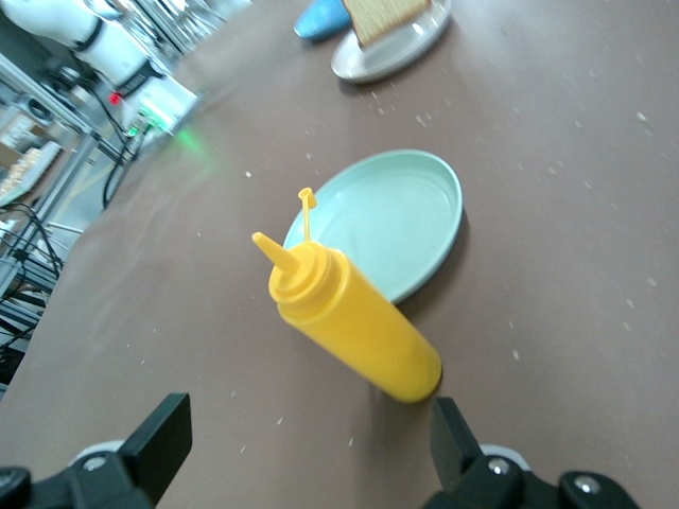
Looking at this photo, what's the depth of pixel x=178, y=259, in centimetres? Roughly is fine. 62 centimeters
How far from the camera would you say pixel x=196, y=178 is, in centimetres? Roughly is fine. 77 centimeters
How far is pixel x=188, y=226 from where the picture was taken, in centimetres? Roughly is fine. 67 centimeters
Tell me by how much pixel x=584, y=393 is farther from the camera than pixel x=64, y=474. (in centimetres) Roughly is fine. 14 centimeters
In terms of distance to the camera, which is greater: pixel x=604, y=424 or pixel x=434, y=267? pixel x=434, y=267
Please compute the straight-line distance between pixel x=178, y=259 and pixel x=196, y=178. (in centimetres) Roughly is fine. 21 centimeters
